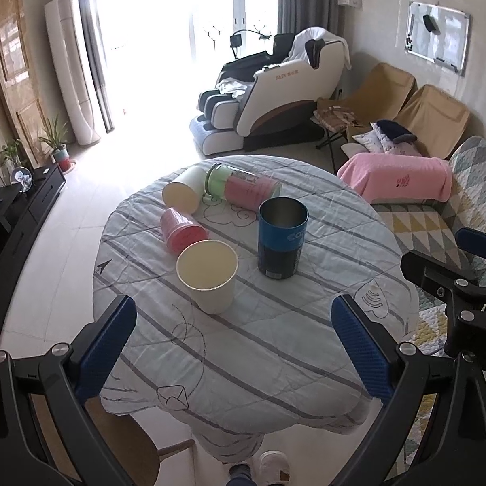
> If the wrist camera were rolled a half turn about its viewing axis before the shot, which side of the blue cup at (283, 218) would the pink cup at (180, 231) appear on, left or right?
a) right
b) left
a)
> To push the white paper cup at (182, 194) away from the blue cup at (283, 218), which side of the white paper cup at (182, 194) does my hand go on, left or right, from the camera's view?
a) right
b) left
a)
